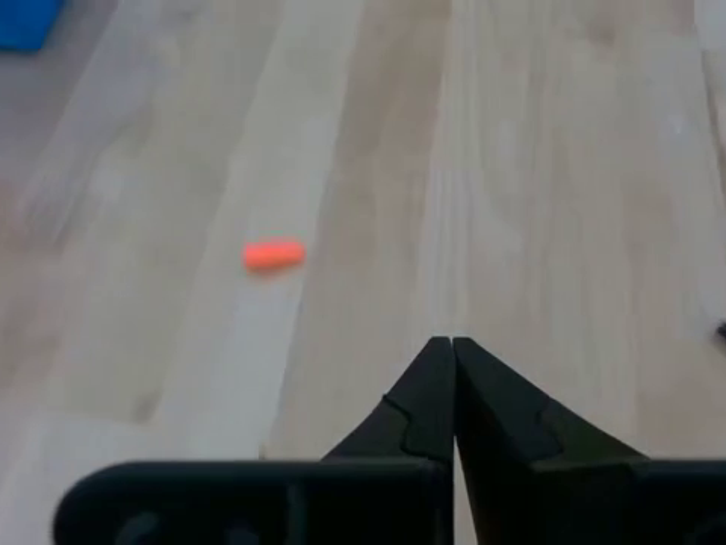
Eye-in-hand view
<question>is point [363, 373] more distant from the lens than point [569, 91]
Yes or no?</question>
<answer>no</answer>
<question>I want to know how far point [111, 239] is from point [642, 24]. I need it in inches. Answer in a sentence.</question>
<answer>The distance from point [111, 239] to point [642, 24] is 11.7 inches.</answer>
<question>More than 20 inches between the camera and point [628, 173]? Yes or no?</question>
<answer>no</answer>
